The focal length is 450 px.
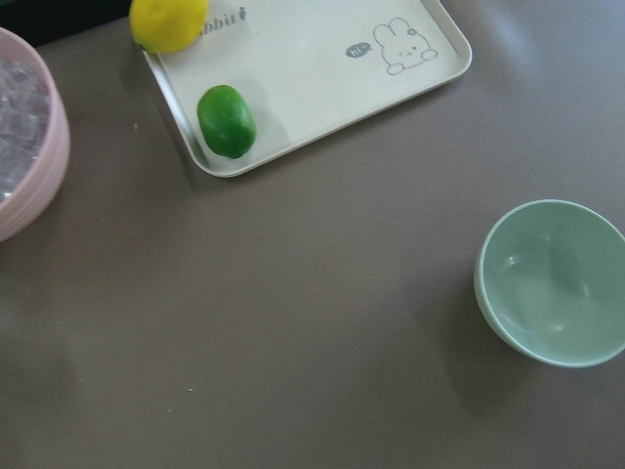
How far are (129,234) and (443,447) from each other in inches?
12.84

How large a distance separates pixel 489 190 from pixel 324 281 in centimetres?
18.4

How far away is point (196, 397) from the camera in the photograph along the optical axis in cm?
37.4

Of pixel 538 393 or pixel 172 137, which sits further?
pixel 172 137

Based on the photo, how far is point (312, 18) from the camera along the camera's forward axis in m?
0.486

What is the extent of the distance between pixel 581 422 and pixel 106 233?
44.2 cm

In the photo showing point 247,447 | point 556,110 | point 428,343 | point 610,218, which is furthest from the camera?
point 556,110

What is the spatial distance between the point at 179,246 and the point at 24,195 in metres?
0.125

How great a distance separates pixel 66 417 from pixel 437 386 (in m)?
0.305

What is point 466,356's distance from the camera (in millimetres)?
391

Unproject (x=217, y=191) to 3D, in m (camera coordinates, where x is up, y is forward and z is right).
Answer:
(0.043, 0.427, -0.090)

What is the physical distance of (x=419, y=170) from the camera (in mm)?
440

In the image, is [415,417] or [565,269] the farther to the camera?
[565,269]

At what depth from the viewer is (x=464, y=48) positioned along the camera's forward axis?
47.7 centimetres

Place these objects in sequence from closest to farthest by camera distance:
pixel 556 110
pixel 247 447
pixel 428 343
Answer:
pixel 247 447 < pixel 428 343 < pixel 556 110

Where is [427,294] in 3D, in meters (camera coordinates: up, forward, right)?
(-0.051, 0.406, 0.102)

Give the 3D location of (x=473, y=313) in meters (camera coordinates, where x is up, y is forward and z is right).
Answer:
(-0.067, 0.403, 0.142)

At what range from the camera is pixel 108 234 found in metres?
0.410

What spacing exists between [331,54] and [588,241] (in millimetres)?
304

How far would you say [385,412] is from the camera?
0.375 m

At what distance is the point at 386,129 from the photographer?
1.484 feet

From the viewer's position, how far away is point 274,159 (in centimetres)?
43.8

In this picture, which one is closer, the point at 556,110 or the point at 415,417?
the point at 415,417
